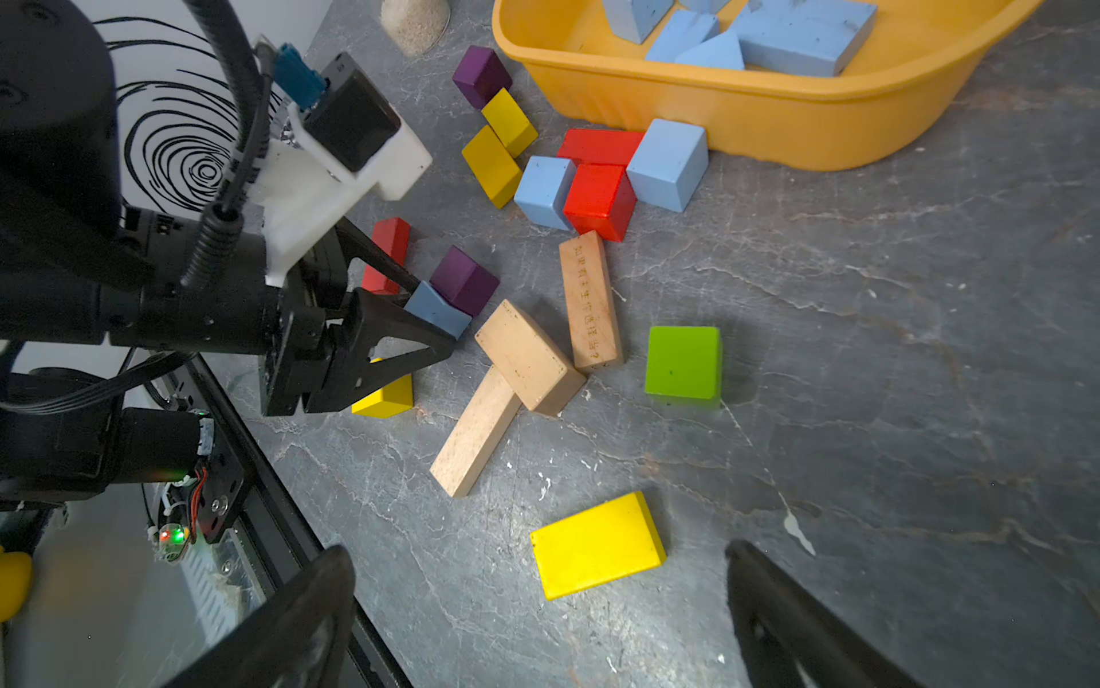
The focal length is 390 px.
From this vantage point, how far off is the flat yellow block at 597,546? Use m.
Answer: 0.182m
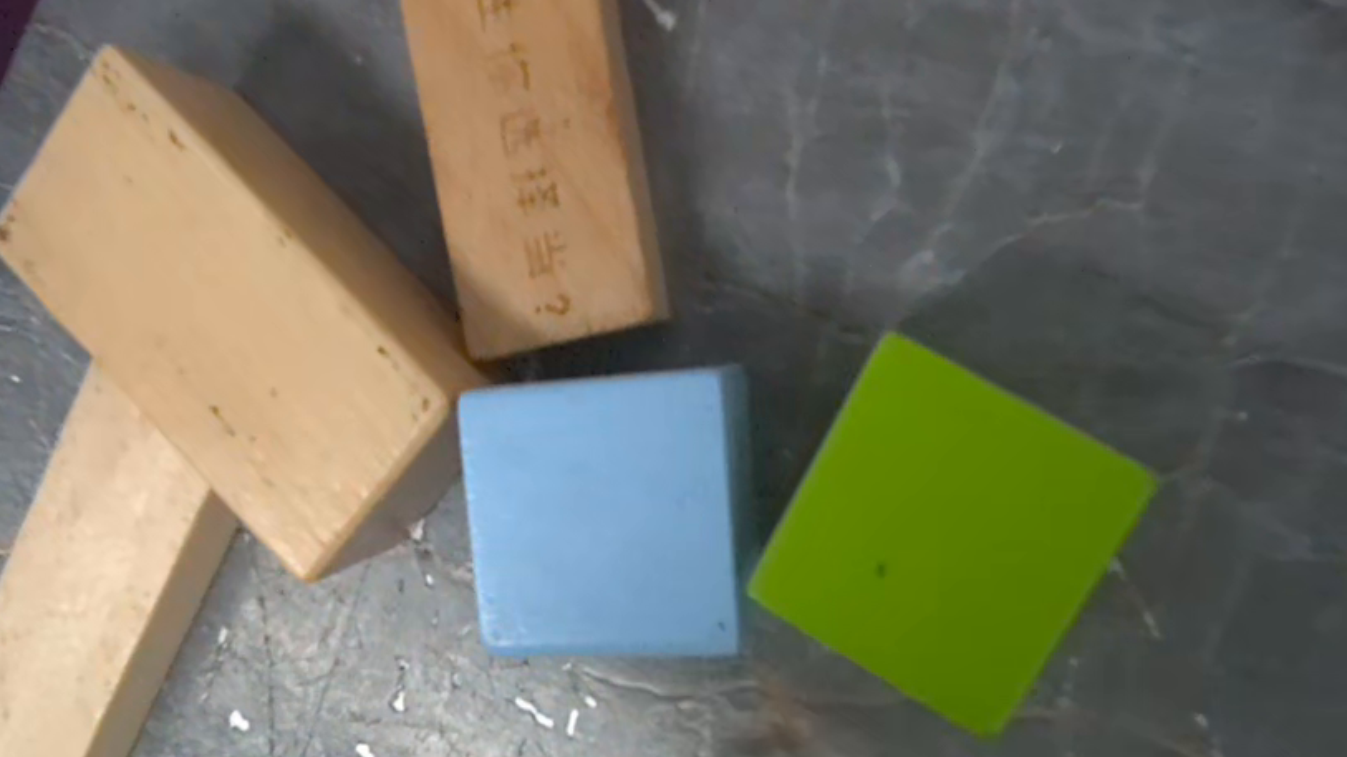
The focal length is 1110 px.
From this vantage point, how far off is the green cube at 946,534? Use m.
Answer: 0.114m
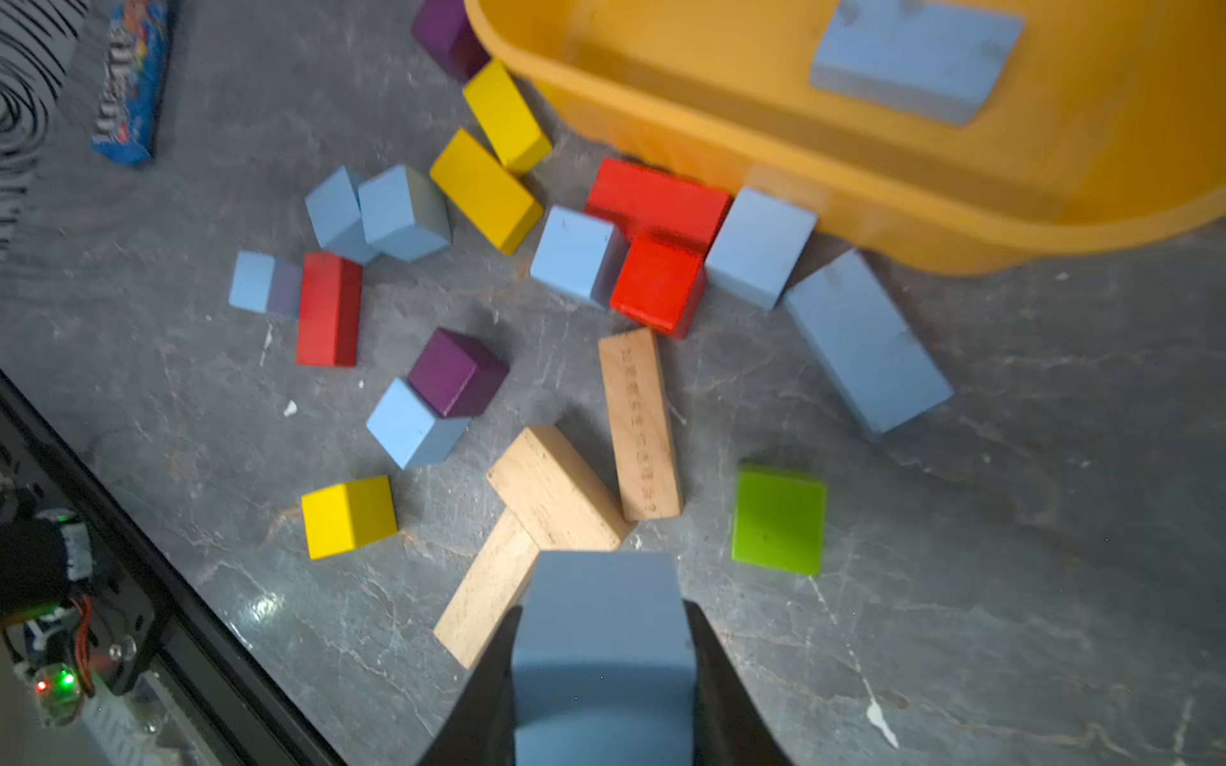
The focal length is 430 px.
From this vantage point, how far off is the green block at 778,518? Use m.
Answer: 0.151m
